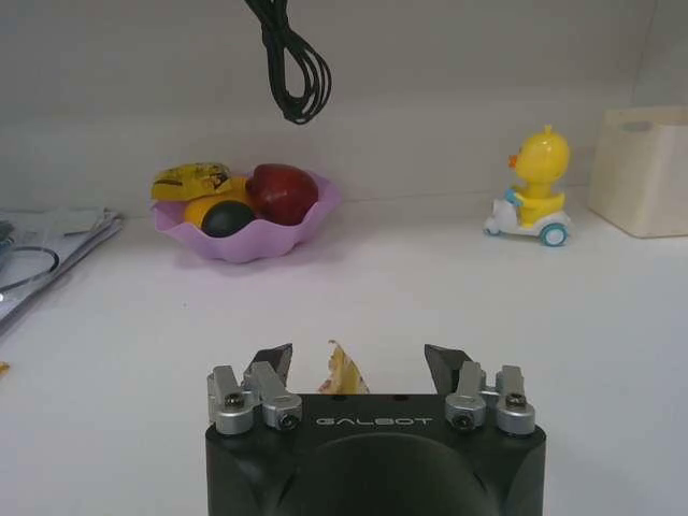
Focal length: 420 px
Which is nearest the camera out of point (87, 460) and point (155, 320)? point (87, 460)
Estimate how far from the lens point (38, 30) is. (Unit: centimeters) 49.7
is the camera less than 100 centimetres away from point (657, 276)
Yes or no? Yes
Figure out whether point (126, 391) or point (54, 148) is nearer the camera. point (126, 391)
